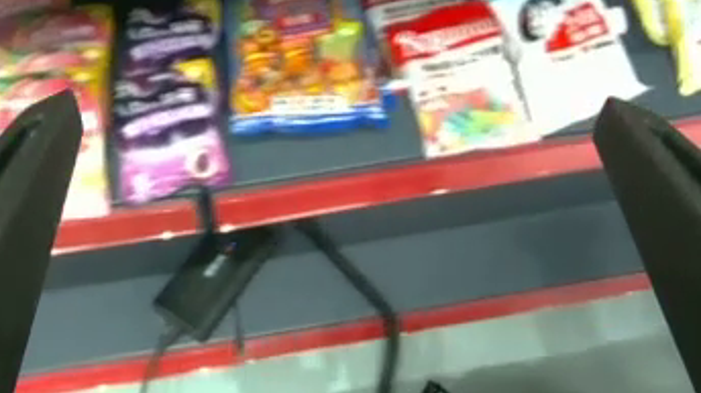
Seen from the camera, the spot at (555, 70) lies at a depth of 75cm.
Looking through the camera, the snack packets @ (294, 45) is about 73cm away.
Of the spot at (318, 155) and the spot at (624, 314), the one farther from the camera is the spot at (624, 314).
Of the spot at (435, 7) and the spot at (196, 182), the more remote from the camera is the spot at (435, 7).
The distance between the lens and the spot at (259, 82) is 71cm.
